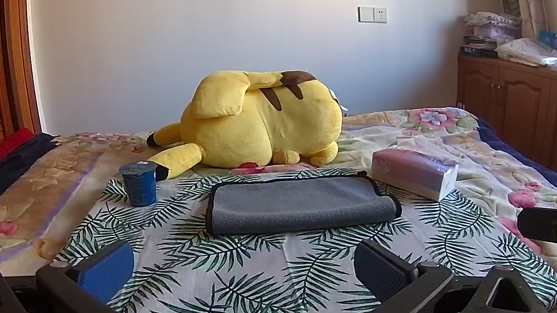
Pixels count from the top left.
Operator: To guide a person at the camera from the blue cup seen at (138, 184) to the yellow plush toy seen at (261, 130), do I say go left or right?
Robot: Right.
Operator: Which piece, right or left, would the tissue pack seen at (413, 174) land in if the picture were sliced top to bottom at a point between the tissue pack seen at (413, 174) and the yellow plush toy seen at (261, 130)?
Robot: Right.
